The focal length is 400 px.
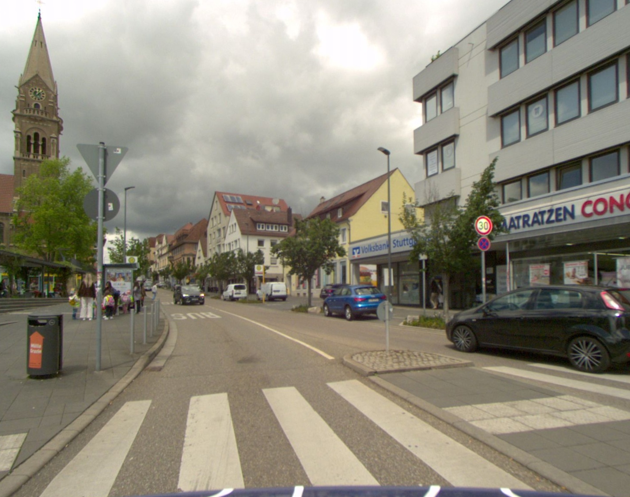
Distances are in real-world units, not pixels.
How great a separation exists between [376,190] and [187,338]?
30682 mm

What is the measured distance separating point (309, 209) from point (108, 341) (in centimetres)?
4651

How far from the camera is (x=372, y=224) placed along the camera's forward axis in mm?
39588

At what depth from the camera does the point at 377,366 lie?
7417 mm

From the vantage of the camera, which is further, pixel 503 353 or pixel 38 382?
pixel 503 353

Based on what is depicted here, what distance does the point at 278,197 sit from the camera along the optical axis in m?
71.5

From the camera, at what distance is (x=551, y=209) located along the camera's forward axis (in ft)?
51.3

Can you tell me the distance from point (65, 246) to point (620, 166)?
53389 millimetres

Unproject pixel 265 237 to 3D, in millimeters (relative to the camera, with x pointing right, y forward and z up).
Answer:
(-7546, 59337, 1477)

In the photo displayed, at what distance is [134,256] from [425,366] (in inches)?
1198

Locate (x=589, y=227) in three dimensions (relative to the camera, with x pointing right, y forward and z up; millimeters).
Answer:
(9320, 14294, 649)

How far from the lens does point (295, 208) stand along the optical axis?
74.7m

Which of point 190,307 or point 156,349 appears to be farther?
point 190,307

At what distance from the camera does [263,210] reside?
6424cm

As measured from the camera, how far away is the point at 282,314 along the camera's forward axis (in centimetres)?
2236

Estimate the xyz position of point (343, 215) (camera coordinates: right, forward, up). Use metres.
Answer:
(2.76, 41.61, 3.24)

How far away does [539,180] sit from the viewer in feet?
68.1

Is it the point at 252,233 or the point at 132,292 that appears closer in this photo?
the point at 132,292

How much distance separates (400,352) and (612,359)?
428cm

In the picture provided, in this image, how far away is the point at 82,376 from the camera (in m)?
6.74

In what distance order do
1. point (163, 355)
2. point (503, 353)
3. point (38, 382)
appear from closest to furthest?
point (38, 382) → point (503, 353) → point (163, 355)

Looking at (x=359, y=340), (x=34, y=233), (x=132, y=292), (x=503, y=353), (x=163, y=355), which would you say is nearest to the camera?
(x=503, y=353)

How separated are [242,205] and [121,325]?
5638 cm
